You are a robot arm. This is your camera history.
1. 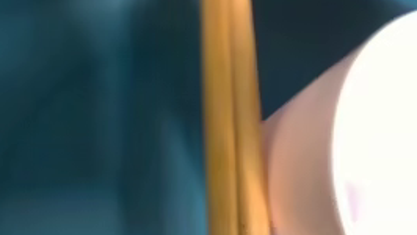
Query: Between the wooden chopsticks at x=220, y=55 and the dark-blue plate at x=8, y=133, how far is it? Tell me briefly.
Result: Approximately 0.076 m.
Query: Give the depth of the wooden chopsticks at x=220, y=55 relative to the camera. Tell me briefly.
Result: 0.132 m.
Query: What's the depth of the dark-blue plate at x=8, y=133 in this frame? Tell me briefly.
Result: The camera is 0.159 m from the dark-blue plate at x=8, y=133.
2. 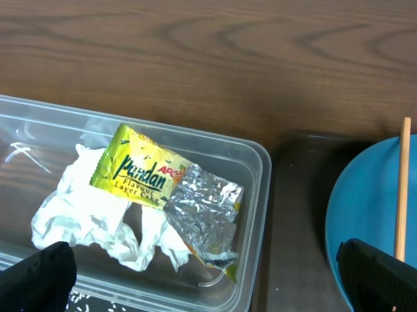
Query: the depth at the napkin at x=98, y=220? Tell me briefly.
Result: Depth: 0.251 m.
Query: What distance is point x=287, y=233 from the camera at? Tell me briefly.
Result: Its depth is about 0.284 m.
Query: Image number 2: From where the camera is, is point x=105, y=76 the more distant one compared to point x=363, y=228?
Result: Yes.
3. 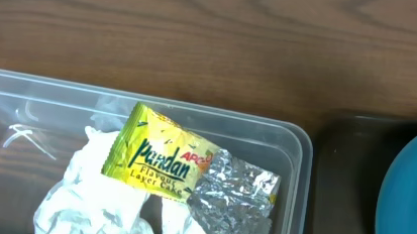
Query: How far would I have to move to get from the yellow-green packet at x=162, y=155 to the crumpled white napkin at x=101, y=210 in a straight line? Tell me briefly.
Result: Best guess: 0.068 m.
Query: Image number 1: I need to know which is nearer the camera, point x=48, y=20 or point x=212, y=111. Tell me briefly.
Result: Point x=212, y=111 is closer to the camera.
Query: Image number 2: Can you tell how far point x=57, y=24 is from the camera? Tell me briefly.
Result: 0.424 m.
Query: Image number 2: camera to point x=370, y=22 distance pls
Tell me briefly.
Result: Estimated at 0.394 m.
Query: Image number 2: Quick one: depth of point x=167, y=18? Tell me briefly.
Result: I'd estimate 0.415 m.
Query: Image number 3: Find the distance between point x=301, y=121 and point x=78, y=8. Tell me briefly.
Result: Roughly 0.312 m in a straight line.
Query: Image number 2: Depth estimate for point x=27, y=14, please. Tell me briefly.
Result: Somewhere near 0.436 m.
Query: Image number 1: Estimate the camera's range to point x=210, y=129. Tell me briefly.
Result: 0.130 m, roughly.
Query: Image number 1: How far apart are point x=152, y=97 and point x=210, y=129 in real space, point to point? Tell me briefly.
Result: roughly 0.055 m
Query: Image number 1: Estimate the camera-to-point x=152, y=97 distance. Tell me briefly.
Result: 0.180 m, roughly.
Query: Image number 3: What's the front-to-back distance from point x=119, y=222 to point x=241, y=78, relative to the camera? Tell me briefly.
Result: Point x=241, y=78 is 0.099 m farther back.
